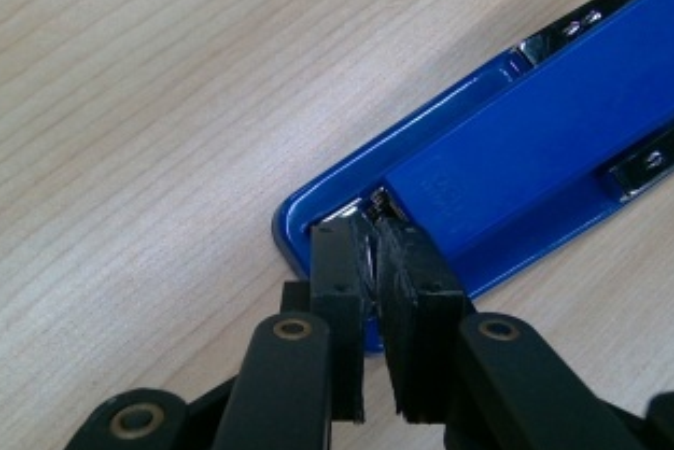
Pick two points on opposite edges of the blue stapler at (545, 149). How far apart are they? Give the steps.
Actual size ≈ 5.7 cm
Opposite edges: (490, 60), (592, 225)
Apparent size = √((592 - 490)² + (225 - 60)²) = 194 px
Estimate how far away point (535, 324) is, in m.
0.132
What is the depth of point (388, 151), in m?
0.135
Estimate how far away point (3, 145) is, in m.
0.133
